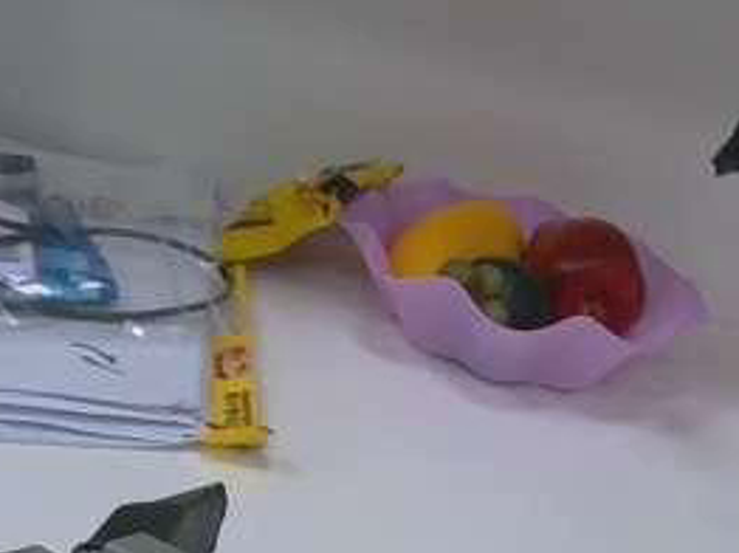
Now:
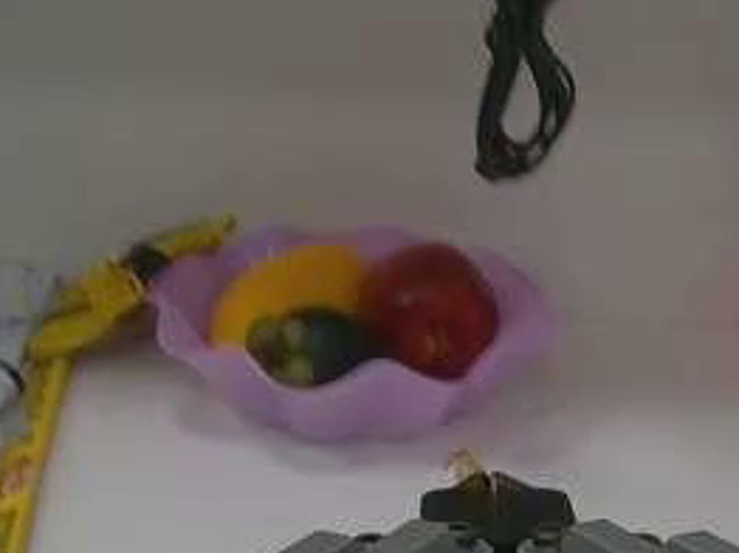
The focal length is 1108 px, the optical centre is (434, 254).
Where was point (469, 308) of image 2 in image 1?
[627, 284]
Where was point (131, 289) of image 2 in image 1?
[322, 211]
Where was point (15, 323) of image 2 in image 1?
[200, 223]
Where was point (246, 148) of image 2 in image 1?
[421, 101]
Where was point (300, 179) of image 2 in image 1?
[463, 139]
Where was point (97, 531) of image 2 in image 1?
[318, 424]
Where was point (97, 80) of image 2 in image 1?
[298, 12]
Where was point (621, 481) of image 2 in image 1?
out of view
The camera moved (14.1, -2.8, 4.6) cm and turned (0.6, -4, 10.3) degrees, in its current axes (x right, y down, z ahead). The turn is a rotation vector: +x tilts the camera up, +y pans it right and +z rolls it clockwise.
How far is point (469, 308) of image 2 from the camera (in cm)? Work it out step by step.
Same point in image 1: (627, 284)
Lens distortion: small
Without the rotation = (627, 284) rotated by (-0.6, 4, -10.3) degrees = (711, 254)
Shift in x = 711 − 469 = 242 px
Pixels from centre = 711 − 434 = 277 px
Depth = (focal length × move right − pixels from centre × move ahead) ÷ shift = (1108 × 14.1 − 277 × 4.6) ÷ 242 = (15622.8 − 1274.2) ÷ 242 = 14348.6 ÷ 242 = 59.3 cm
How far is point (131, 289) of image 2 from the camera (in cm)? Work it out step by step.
Same point in image 1: (322, 211)
Lens distortion: small
Without the rotation = (322, 211) rotated by (-0.6, 4, -10.3) degrees = (395, 236)
Shift in x = 395 − 131 = 264 px
Pixels from centre = 395 − 434 = -39 px
Depth = (focal length × move right − pixels from centre × move ahead) ÷ shift = (1108 × 14.1 − (-39) × 4.6) ÷ 264 = (15622.8 − (-179.4)) ÷ 264 = 15802.2 ÷ 264 = 59.9 cm
